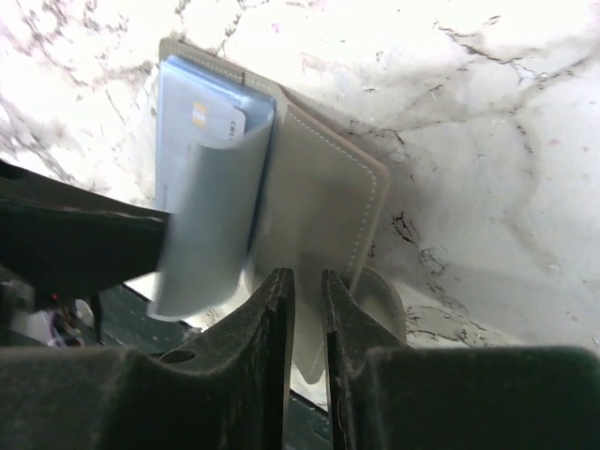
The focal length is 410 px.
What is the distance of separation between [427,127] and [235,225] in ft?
0.294

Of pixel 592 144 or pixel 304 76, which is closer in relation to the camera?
pixel 592 144

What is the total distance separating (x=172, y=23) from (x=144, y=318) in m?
0.227

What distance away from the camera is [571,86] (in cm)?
11.3

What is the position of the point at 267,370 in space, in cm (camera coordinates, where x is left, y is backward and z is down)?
(0.7, -8.4, 3.0)

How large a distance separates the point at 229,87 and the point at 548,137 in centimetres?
12.7

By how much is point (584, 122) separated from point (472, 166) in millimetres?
35

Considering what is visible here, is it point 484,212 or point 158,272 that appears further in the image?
point 158,272

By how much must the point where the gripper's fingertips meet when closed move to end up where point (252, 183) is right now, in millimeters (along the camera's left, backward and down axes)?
(23, -29, -38)

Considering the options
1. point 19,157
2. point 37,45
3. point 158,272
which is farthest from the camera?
point 19,157

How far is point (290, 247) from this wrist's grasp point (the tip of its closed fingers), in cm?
3.0

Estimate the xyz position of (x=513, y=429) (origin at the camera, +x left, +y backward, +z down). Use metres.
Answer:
(-0.016, -0.029, 0.015)

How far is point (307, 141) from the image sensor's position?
0.167 meters

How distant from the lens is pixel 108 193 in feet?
1.015

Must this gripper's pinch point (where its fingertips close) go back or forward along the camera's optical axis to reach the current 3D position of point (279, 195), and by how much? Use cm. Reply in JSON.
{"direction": "forward", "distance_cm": 2.9}

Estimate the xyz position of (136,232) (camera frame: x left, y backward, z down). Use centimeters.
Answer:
(5.9, -15.0, 0.3)

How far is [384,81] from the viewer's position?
5.83 inches

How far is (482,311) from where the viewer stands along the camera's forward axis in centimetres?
15.2

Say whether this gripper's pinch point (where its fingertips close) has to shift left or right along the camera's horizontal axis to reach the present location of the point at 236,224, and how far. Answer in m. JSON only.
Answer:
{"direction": "left", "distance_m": 0.030}

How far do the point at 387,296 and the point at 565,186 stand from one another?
0.269ft

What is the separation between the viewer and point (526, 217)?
0.132 meters

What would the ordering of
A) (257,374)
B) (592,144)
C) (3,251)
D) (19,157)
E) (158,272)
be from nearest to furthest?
(257,374) → (592,144) → (3,251) → (158,272) → (19,157)

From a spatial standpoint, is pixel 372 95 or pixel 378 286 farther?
pixel 378 286

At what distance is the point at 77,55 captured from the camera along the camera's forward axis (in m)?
0.276

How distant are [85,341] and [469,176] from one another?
0.414m

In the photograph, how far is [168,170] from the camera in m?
0.216

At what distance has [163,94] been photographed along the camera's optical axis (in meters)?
0.201
